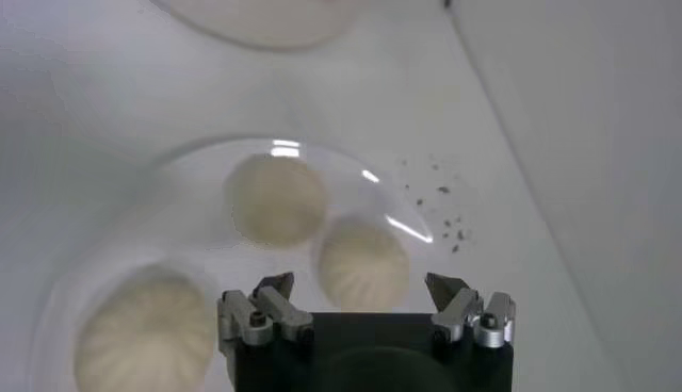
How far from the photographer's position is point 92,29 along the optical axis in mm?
310

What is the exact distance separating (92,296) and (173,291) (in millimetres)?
50

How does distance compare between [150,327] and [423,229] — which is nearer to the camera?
[150,327]

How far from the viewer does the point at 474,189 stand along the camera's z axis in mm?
399

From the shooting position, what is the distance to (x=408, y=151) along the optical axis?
0.384 metres

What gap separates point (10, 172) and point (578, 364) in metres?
0.546

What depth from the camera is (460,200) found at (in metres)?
0.387

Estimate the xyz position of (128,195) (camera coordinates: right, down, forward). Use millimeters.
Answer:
(-158, -2, 253)

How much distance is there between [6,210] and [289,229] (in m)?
0.202

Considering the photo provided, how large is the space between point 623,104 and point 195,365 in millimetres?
488

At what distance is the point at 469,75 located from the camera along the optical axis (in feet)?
1.505

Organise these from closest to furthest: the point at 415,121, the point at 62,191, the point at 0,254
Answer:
the point at 0,254
the point at 62,191
the point at 415,121

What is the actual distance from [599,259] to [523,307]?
5.39 inches

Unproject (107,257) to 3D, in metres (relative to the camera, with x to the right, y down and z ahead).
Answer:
(-0.166, 0.042, 0.241)

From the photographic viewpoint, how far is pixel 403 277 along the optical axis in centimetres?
33.0

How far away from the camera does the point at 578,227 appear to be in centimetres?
43.9

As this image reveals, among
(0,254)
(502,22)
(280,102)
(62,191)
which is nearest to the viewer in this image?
(0,254)

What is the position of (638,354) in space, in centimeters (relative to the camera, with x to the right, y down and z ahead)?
(33.4, 17.8, 39.4)

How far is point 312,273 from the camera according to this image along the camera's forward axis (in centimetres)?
30.2

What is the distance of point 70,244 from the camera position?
0.252 m

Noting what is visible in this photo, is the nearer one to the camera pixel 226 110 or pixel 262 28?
pixel 226 110

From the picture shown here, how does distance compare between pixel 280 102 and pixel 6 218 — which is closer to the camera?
pixel 6 218

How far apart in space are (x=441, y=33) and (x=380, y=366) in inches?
18.02
